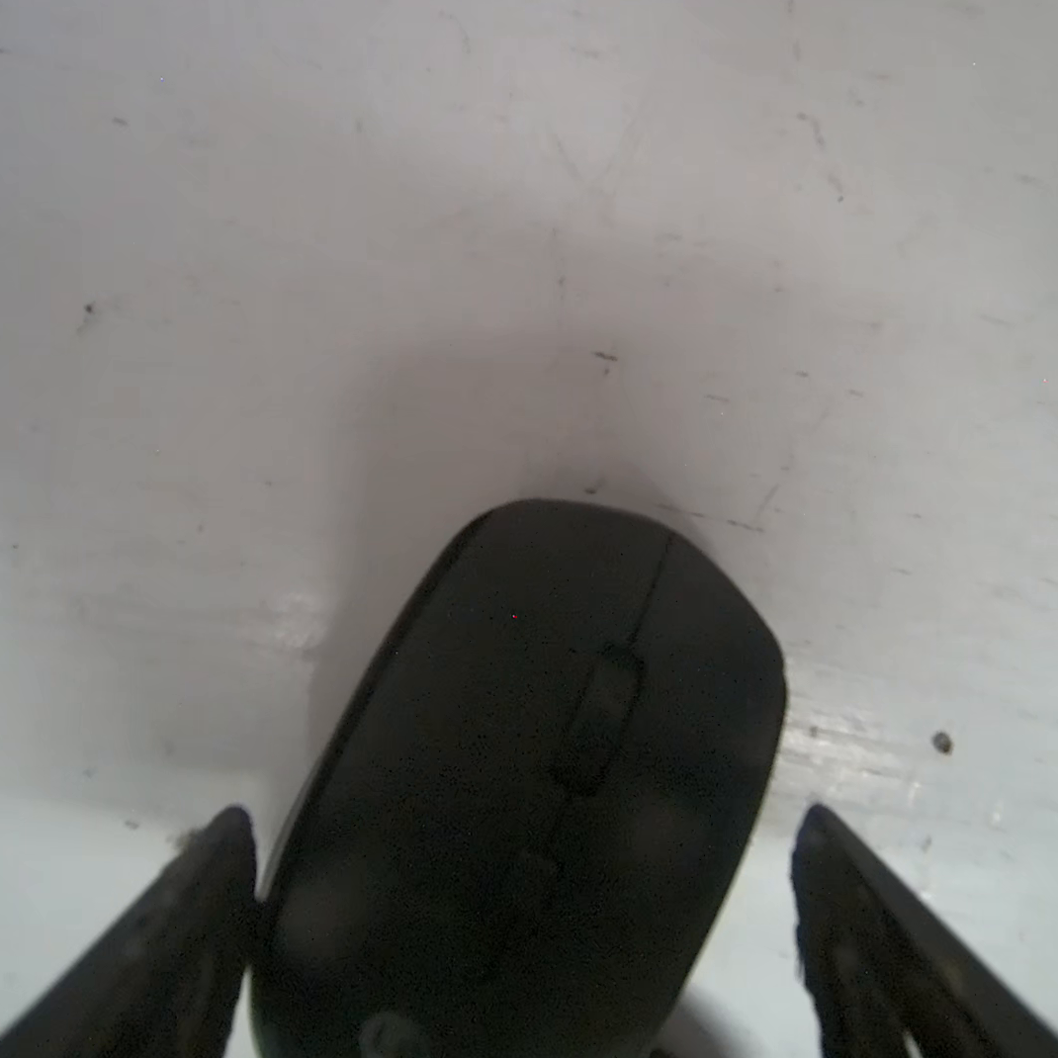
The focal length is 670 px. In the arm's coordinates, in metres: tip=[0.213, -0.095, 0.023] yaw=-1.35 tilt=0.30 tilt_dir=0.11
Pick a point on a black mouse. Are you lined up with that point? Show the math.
Black mouse: at (499, 662)
Going straight down, the gripper lands at: (520, 836)
Gap right in the image ≈ -0.002 m
Gap up in the image ≈ 0.028 m
Image right, in the arm's axes = (cos(yaw), sin(yaw)) = (cos(-1.35), sin(-1.35)) = (0.219, -0.976)
Image up, in the arm's axes = (-sin(yaw), cos(yaw)) = (0.976, 0.219)
Move = gap right * image right + gap up * image up = -0.002 * (0.219, -0.976) + 0.028 * (0.976, 0.219) = (0.027, 0.008) m
New position = tip + move = (0.213, -0.095) + (0.027, 0.008) = (0.240, -0.087) m
Length of the move = sqrt(0.027^2 + 0.008^2) = 0.028 m
Lined up (within 0.02 m)? 0.028 >= 0.02, so no
